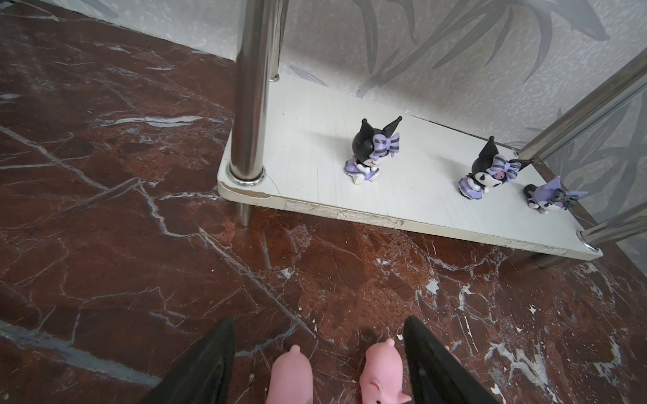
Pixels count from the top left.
[request] If the items were listed from top to bottom as they appear in the image, would the paler purple figurine at (376, 143) come before the pink pig at (290, 380)?
Options: yes | no
[reply] yes
[request] Gripper shoves the paler purple figurine at (376, 143) sideways, camera view: which way does it go, left or right?
Options: left | right
[reply] right
